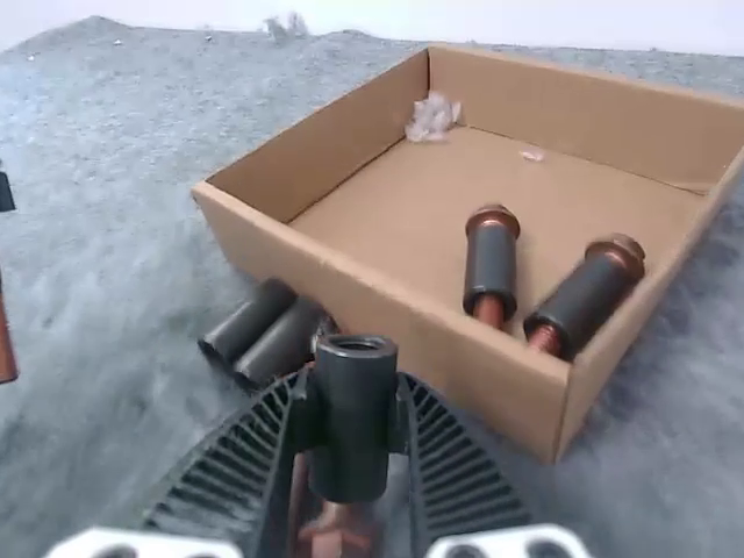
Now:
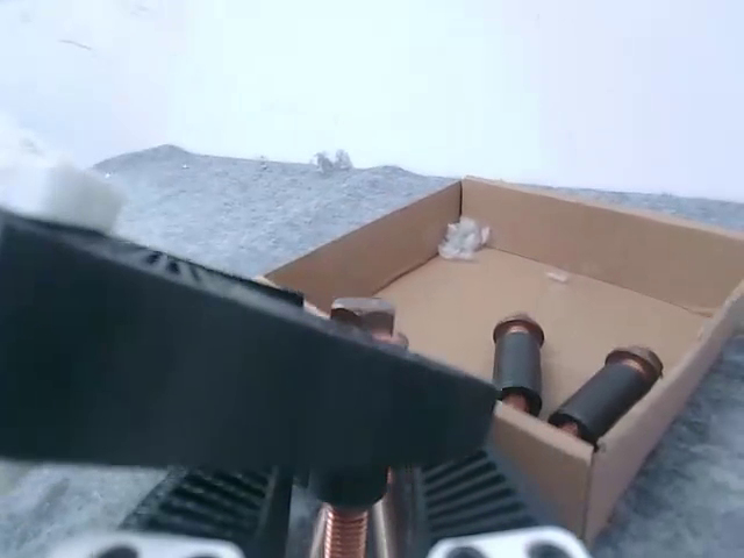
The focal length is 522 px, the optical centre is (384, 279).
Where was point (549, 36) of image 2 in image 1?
out of view
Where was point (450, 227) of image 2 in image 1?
[417, 105]
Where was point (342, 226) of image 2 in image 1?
[299, 107]
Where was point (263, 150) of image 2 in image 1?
[204, 17]
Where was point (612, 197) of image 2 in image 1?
[596, 56]
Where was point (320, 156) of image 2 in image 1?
[271, 22]
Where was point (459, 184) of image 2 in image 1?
[426, 53]
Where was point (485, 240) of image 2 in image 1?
[456, 117]
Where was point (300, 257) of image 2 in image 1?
[248, 155]
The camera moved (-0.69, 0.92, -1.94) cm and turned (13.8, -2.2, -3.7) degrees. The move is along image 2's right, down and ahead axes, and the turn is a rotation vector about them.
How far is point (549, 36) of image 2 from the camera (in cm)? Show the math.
In image 1: out of view, so can't triangulate
Depth ≈ 37.6 cm
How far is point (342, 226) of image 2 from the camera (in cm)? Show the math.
In image 1: (299, 107)
Lens distortion: small
With the camera's turn undone = (299, 107) rotated by (-13.8, 2.2, 3.7) degrees = (330, 235)
Parallax in x = 330 − 342 = -12 px
Pixels from centre = 330 − 384 = -54 px
Depth = (focal length × move right − pixels from centre × move ahead) / parallax = (522 × (-0.69) − (-54) × (-1.94)) / (-12) = (-360.18 − 104.76) / (-12) = -464.94 / (-12) = 38.7 cm
